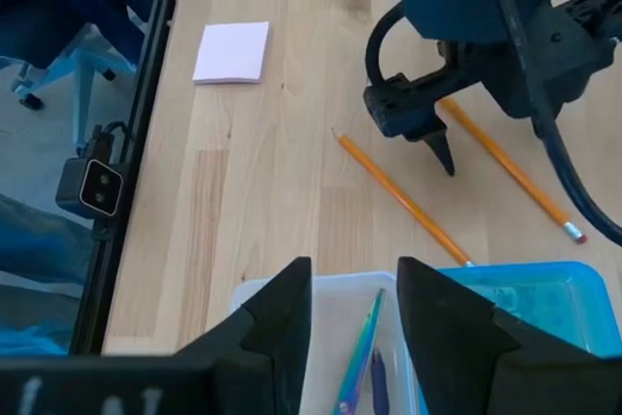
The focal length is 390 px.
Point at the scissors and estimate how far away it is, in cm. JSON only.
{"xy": [347, 406], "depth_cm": 28.4}
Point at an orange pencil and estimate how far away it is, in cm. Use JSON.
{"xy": [344, 141], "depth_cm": 36.7}
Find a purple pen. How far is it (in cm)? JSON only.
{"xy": [381, 407], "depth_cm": 28.5}
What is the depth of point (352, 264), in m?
0.329
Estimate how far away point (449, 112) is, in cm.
36.5
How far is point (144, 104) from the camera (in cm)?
41.3
